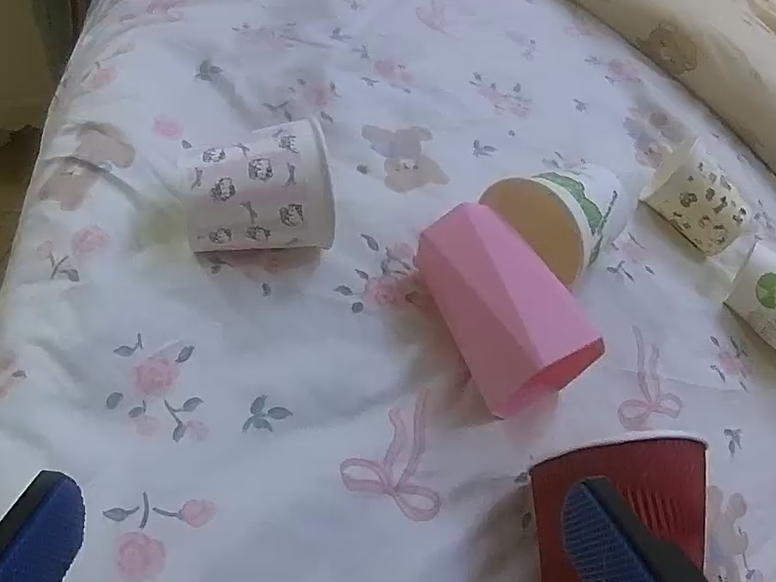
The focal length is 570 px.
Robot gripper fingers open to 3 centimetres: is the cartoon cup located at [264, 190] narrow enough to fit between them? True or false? false
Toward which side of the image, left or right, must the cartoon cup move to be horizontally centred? right
